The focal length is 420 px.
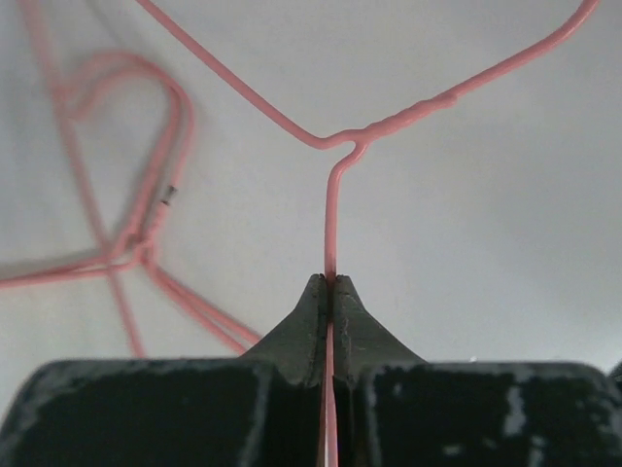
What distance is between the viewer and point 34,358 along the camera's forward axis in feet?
0.764

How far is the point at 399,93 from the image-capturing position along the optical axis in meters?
0.252

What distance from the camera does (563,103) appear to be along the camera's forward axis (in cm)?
26.2

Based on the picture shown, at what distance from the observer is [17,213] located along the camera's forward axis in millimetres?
233

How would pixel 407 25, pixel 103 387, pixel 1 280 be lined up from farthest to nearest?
1. pixel 407 25
2. pixel 1 280
3. pixel 103 387

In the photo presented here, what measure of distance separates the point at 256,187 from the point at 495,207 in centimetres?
14.9

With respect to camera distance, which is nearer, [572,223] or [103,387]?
[103,387]

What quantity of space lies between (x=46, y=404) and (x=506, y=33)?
303 millimetres

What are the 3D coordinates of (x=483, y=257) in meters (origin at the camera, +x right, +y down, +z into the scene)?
(0.109, 0.015, 0.256)

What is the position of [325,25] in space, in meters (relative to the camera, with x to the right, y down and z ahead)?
(0.009, -0.124, 0.248)

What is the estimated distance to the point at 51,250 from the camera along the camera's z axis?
23.4 centimetres

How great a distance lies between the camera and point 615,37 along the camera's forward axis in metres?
0.266

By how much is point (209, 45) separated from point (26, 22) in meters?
0.096

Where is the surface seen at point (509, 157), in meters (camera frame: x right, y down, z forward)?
(0.127, -0.049, 0.258)

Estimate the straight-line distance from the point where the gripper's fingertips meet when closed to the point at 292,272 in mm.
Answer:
98

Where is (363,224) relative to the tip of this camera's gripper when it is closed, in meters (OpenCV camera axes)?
(0.024, -0.024, 0.100)

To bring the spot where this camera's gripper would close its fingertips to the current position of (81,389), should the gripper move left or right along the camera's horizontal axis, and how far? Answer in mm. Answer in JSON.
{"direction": "left", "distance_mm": 26}

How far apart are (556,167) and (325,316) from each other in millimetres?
230

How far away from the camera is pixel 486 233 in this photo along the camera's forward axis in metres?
0.256

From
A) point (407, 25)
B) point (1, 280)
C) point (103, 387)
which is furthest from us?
point (407, 25)

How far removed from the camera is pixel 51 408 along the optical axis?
0.033 metres

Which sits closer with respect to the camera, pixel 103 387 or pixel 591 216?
pixel 103 387

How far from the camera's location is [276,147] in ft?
0.804

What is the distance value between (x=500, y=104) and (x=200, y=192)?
0.192 m

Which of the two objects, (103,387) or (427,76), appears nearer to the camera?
(103,387)

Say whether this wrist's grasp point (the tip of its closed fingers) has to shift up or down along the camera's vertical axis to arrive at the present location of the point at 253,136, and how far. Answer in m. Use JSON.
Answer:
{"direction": "up", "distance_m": 0.074}
